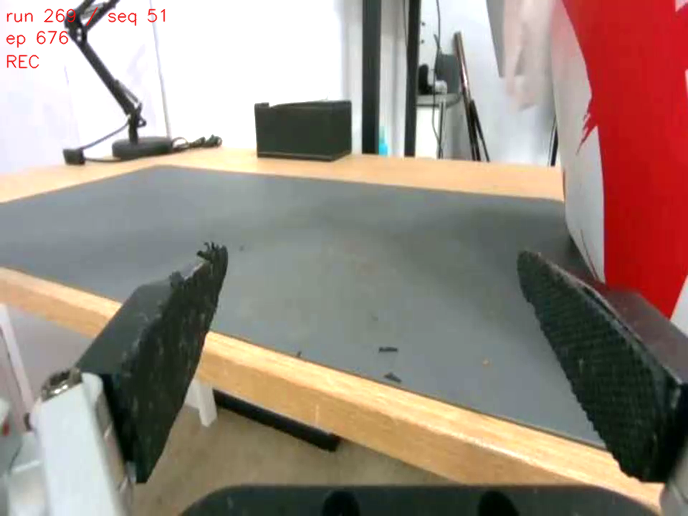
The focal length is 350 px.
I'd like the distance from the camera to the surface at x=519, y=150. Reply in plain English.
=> About 2.873 metres from the camera.
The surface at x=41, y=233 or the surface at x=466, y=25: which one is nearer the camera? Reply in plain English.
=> Going with the surface at x=41, y=233.
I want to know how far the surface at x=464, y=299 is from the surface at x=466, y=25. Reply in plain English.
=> About 2.939 metres, straight-line.
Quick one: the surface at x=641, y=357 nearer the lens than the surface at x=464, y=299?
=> Yes
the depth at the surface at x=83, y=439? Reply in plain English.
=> Depth: 0.063 metres.
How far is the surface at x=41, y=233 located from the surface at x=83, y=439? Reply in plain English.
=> It's about 0.540 metres.
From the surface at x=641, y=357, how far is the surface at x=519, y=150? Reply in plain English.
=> Roughly 3.199 metres in a straight line.
